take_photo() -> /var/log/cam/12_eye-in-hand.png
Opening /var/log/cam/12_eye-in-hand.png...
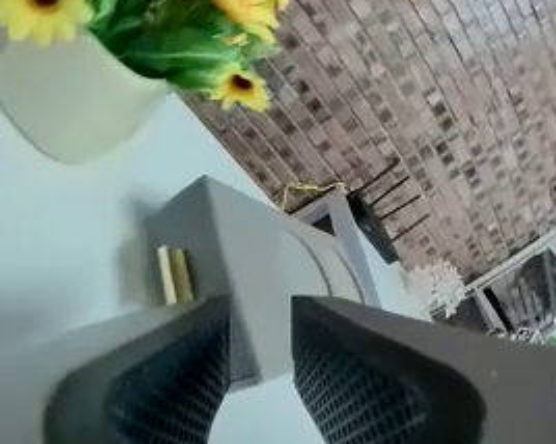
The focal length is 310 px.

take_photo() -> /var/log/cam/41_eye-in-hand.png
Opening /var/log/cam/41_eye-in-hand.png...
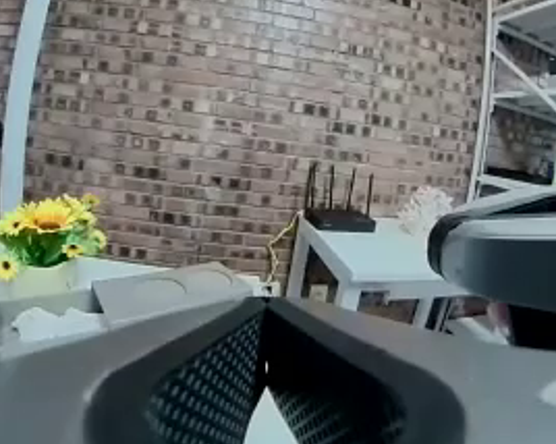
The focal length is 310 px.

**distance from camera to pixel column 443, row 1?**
122.8 centimeters

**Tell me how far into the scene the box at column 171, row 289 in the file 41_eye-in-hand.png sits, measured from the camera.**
49.4 centimeters

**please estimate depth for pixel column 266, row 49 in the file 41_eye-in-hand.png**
116.5 centimeters

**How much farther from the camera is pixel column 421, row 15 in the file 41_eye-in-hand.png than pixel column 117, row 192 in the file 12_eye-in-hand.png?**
102.3 centimeters

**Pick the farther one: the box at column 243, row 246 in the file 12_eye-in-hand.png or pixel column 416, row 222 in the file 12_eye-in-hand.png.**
pixel column 416, row 222 in the file 12_eye-in-hand.png

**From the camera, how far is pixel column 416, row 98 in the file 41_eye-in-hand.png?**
134.4 centimeters

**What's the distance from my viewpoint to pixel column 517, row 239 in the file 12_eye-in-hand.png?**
137.7 centimeters

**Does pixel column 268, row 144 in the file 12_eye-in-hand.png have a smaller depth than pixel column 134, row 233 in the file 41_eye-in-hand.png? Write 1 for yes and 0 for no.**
1

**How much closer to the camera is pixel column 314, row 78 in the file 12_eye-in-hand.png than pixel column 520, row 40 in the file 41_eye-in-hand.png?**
41.5 centimeters

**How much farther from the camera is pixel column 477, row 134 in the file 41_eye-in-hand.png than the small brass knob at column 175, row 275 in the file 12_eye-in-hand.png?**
124.6 centimeters

